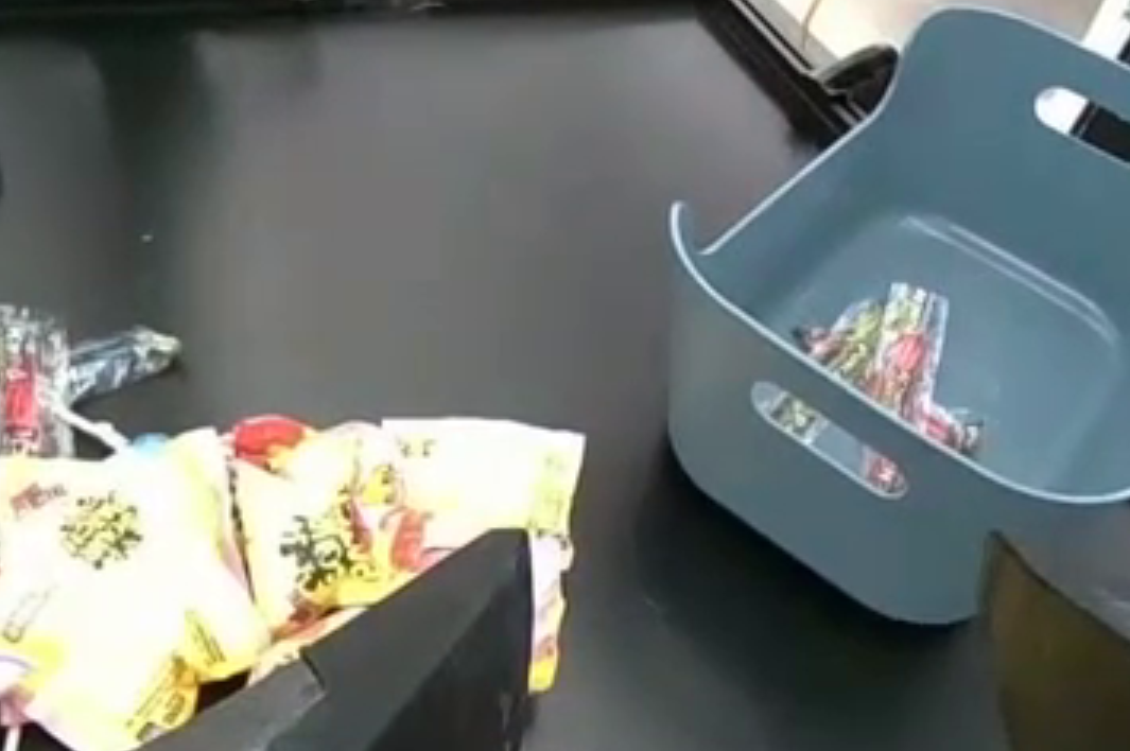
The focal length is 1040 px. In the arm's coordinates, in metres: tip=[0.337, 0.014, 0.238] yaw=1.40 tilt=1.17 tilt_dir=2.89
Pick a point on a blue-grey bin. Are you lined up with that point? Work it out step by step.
Blue-grey bin: at (978, 345)
Going straight down, the gripper lands: below the image
Error right in the image ≈ 0.197 m
Error up in the image ≈ 0.326 m
Image right, in the arm's axes = (cos(yaw), sin(yaw)) = (cos(1.40), sin(1.40)) = (0.170, 0.985)
Image up, in the arm's axes = (-sin(yaw), cos(yaw)) = (-0.985, 0.170)
Move = error right × image right + error up × image up = 0.197 × (0.170, 0.985) + 0.326 × (-0.985, 0.170) = (-0.288, 0.249) m
Goal = tip + move = (0.337, 0.014) + (-0.288, 0.249) = (0.049, 0.263) m
Length of the move = √((-0.288)² + 0.249²) = 0.381 m
Lined up (within 0.02 m)? 0.381 ≥ 0.02, so no
